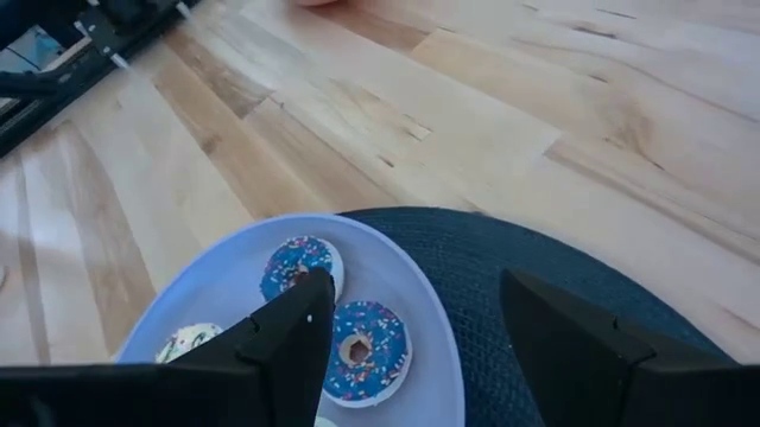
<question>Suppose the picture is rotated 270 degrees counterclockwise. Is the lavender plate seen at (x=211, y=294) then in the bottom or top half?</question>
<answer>top</answer>
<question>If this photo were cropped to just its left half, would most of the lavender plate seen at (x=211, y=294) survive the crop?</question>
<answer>yes</answer>
